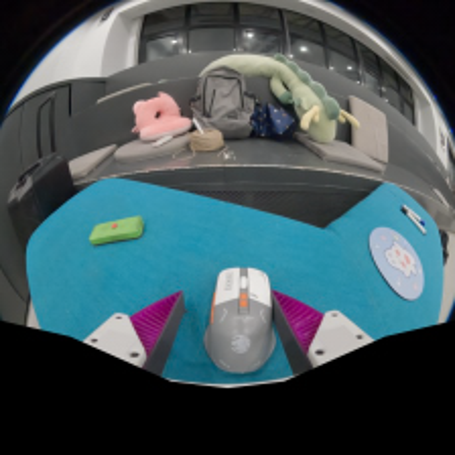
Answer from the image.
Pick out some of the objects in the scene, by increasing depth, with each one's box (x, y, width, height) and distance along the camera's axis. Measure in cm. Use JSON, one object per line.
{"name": "green case", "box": [89, 215, 55, 31], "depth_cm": 27.1}
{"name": "gray cushion", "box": [69, 144, 49, 35], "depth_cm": 62.4}
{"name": "gray cushion", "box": [114, 134, 75, 28], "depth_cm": 65.5}
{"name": "gray cushion", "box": [295, 132, 89, 41], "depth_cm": 70.2}
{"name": "gray backpack", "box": [191, 67, 65, 71], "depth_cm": 73.8}
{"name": "dark blue bag", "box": [250, 104, 47, 36], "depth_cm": 81.0}
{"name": "pink plush toy", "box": [132, 91, 59, 51], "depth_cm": 82.2}

